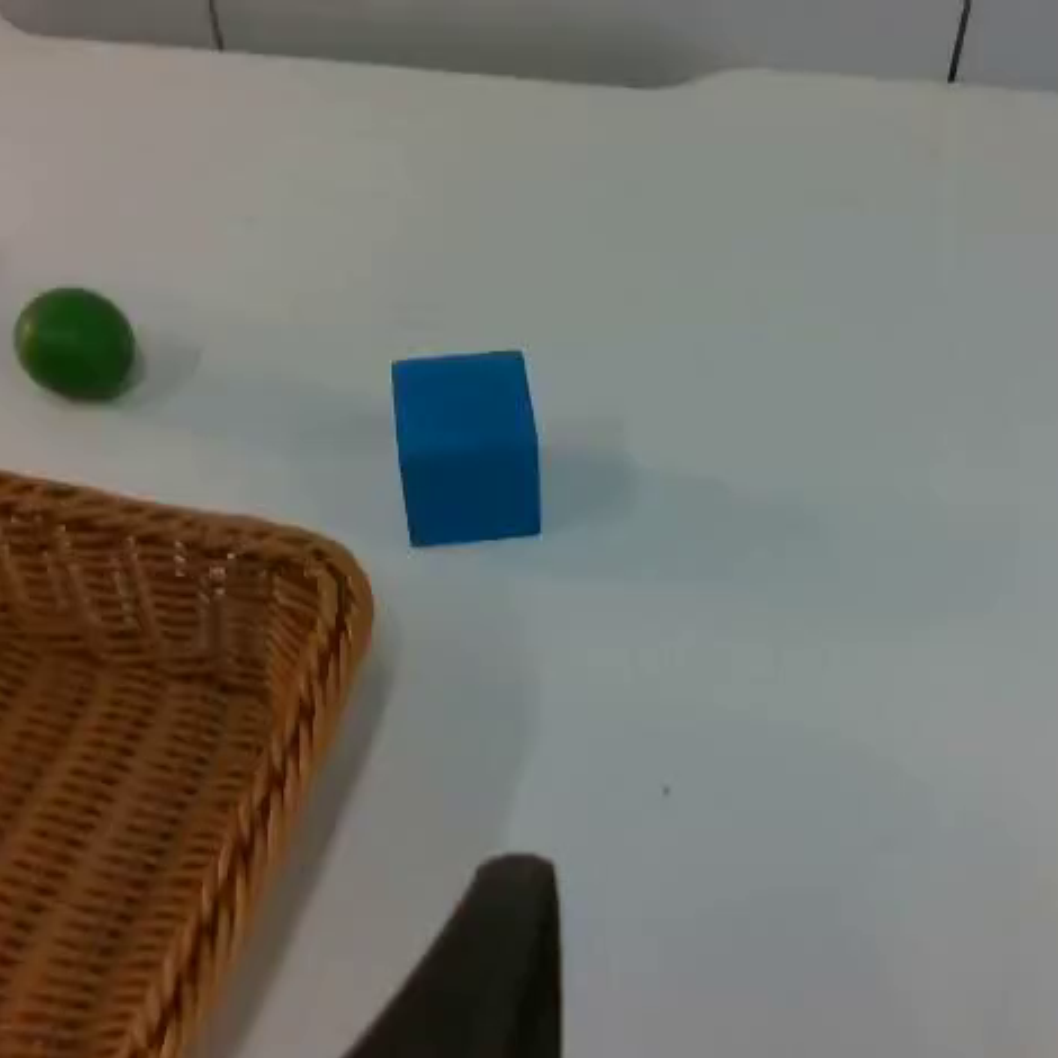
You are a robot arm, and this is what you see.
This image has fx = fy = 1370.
If this image were shown on a transparent display and viewed from its back, is the green ball to the right or left of the blue block located at (462, 446)?
(A) left
(B) right
(B)
From the viewpoint of someone looking back toward the camera, is the green ball left of the blue block located at (462, 446)?
(A) no
(B) yes
(A)
